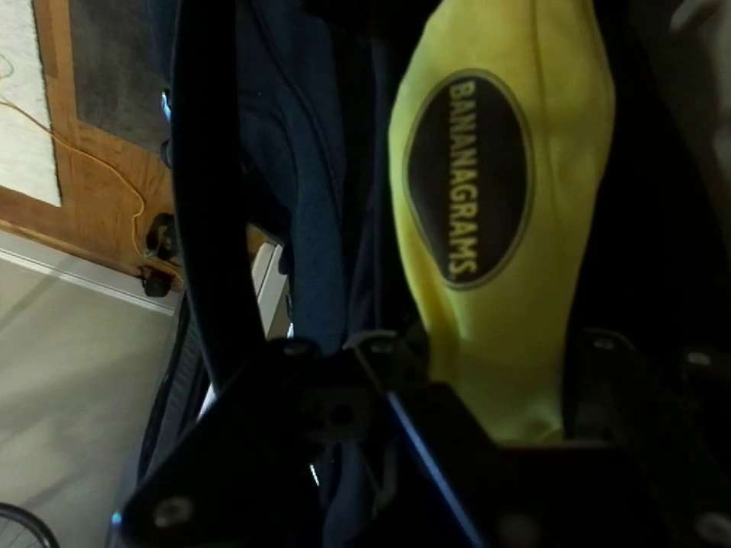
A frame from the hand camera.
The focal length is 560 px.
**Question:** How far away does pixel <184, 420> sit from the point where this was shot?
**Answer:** 8.3 ft

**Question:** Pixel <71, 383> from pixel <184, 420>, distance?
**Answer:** 2.7 ft

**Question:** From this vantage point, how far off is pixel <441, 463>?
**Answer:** 0.3 ft

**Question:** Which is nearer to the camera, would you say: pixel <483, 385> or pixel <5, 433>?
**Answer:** pixel <483, 385>

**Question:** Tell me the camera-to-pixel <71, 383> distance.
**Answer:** 9.6 ft

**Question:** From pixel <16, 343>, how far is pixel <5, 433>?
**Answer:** 1.4 ft

